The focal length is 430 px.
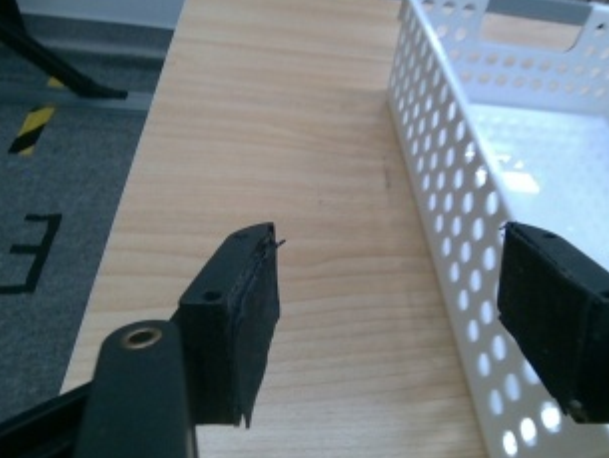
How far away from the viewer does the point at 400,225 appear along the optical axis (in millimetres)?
246

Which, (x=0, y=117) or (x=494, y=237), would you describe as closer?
(x=494, y=237)

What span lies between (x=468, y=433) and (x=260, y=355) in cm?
13.2

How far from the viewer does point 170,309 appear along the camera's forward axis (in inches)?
7.86

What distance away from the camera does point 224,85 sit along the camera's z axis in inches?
12.50

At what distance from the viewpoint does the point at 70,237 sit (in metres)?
0.942

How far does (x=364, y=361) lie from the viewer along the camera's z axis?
19.1 centimetres

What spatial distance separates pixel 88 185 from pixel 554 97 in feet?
3.252

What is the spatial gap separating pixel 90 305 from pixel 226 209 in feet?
0.263

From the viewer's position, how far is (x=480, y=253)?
0.559 feet

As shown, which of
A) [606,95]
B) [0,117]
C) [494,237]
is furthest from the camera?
[0,117]

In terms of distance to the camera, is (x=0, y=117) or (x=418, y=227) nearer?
(x=418, y=227)

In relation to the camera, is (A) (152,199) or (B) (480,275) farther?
(A) (152,199)

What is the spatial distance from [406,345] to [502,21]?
1.383 ft

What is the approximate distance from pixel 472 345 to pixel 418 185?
0.102m

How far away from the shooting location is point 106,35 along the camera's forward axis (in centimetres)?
132.4

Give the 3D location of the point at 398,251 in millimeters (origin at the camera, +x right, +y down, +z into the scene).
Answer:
(52, 12, 233)

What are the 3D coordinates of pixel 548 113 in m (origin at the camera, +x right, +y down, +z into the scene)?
(0.200, -0.095, 0.337)

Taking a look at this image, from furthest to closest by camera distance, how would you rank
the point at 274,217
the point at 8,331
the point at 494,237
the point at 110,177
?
the point at 110,177
the point at 8,331
the point at 274,217
the point at 494,237

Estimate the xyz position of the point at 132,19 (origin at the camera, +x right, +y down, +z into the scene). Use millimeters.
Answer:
(-487, -600, 1286)

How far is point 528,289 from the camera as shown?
8.5 cm

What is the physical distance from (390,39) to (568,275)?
375 mm

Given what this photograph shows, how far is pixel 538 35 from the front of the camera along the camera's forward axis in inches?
17.60
